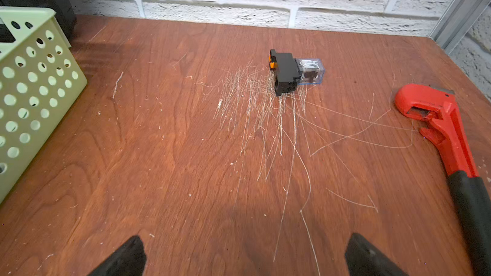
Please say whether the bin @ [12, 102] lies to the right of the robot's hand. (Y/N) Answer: N.
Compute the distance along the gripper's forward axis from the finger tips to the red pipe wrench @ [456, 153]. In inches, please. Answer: About 4.1 inches.
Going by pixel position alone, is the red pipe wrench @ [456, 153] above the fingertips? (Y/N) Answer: Y.
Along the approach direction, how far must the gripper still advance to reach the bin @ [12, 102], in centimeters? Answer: About 11.3 centimeters.
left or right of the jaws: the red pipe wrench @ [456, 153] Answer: Right.
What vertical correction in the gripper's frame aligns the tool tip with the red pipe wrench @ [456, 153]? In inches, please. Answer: 0.9 inches down.
